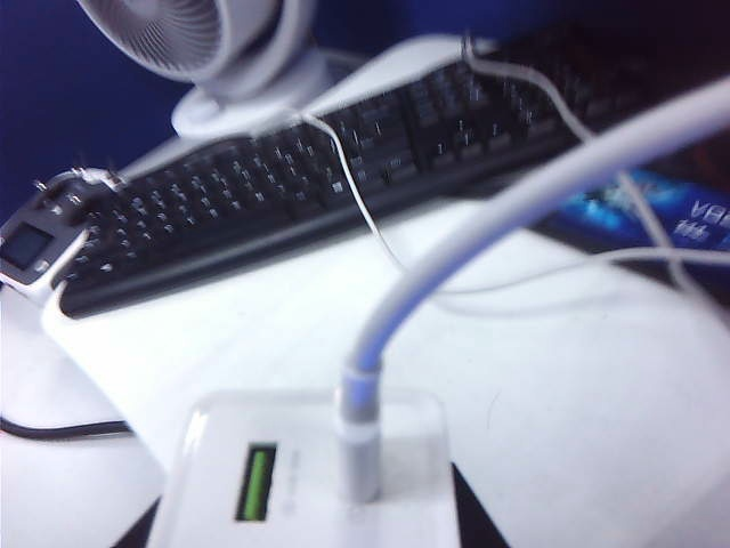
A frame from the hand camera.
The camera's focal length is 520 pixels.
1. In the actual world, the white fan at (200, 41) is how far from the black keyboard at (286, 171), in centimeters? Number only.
23.9
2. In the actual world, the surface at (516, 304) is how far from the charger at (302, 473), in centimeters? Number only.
22.0
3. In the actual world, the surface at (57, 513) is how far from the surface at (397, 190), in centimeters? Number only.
29.4
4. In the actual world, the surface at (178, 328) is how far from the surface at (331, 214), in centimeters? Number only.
13.4
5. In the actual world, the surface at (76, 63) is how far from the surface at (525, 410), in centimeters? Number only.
64.2
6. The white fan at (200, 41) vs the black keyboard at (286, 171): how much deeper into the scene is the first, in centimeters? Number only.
13.6
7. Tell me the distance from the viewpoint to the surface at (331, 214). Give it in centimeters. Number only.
36.3
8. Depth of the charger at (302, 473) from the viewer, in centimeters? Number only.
8.3
